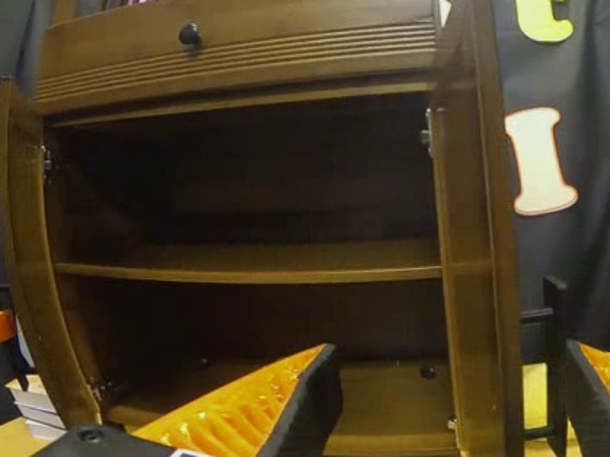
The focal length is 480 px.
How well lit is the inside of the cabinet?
The inside of the cabinet is dim, with its back mostly lost in dark shadow.
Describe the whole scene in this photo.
A dark brown wooden cabinet stands with both doors open, showing one shelf across an empty interior and a drawer front with a black knob above. Behind it is a dark backdrop with light-coloured cut-out letters on the right. Orange ribbed gripper fingers with black parts reach in from the bottom of the view.
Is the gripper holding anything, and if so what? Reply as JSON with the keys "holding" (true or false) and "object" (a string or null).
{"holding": false, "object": null}
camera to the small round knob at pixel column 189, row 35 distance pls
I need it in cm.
50.0 cm
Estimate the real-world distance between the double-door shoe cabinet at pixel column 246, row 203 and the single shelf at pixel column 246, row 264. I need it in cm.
33.7 cm
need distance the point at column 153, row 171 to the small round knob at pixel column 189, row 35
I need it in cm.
42.8 cm
